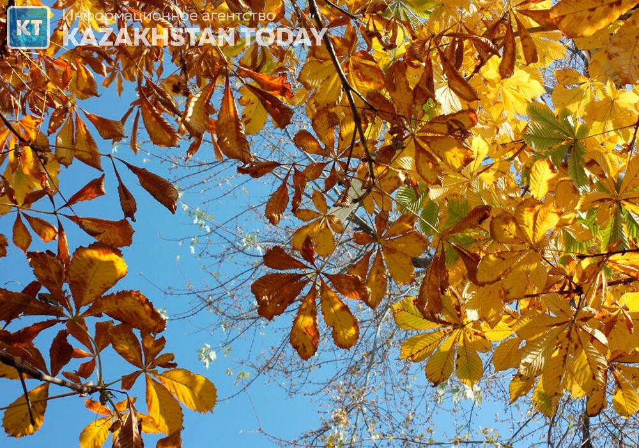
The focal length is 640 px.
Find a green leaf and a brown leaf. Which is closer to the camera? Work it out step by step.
Green leaf: pixel (577, 167), depth ≈ 126.4 cm
Brown leaf: pixel (232, 130), depth ≈ 113.0 cm
Comparison: 113.0 < 126.4
Closer: brown leaf
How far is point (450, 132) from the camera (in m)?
1.203
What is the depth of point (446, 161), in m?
1.226
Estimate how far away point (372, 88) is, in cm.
128.8
